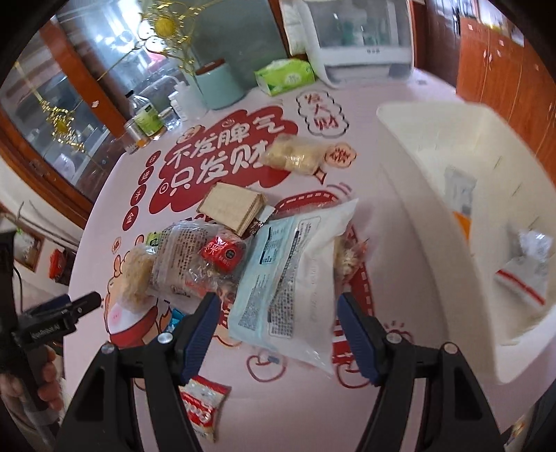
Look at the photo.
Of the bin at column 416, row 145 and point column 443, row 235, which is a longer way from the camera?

the bin at column 416, row 145

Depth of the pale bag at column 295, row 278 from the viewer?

15 centimetres

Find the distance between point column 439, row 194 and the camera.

13 centimetres

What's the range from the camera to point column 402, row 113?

20 centimetres

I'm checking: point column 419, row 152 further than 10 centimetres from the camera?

yep

